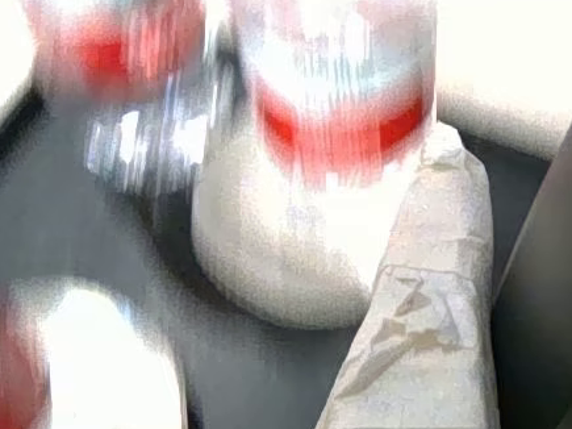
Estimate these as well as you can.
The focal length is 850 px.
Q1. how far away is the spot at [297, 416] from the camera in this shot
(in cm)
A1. 30.4

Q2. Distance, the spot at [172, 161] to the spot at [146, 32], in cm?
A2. 6.4

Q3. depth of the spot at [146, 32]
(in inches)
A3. 11.6

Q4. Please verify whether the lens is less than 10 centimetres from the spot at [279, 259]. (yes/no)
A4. no

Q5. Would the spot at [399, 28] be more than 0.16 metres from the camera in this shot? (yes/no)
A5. yes

